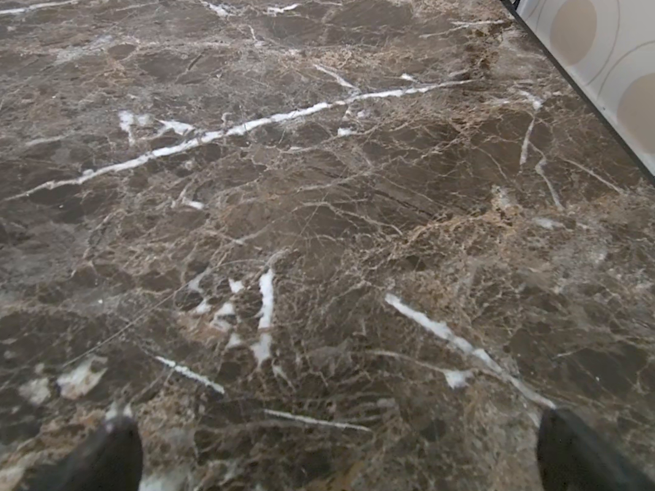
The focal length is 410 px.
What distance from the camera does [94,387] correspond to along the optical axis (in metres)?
0.163

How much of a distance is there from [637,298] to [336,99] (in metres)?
0.191

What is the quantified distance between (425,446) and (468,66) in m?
0.240

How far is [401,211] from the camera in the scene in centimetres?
21.5

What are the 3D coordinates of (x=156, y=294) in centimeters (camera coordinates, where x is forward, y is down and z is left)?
(18.3, 1.9, 7.3)

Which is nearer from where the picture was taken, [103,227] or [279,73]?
[103,227]

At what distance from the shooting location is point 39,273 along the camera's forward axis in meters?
0.184

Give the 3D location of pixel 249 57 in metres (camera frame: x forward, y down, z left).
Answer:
(0.274, -0.121, 0.053)

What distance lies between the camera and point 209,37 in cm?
28.3

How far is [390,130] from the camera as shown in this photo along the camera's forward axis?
24.6 cm

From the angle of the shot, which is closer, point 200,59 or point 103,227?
point 103,227

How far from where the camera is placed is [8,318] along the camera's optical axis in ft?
0.569

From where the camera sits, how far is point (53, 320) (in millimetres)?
174

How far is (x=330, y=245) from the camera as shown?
0.201 m

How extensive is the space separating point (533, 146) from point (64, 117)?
277mm

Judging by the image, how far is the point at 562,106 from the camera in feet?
0.885

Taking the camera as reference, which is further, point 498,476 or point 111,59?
point 111,59

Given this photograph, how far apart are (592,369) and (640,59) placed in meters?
0.264

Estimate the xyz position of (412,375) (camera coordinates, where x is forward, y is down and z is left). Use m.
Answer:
(0.172, 0.048, -0.035)

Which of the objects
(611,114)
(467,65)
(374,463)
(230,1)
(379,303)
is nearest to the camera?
(374,463)

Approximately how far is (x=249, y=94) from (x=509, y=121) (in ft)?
0.549

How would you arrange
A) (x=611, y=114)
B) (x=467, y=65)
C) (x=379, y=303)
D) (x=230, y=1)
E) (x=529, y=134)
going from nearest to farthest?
(x=379, y=303) < (x=529, y=134) < (x=467, y=65) < (x=230, y=1) < (x=611, y=114)

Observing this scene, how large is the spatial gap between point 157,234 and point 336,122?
11.8cm
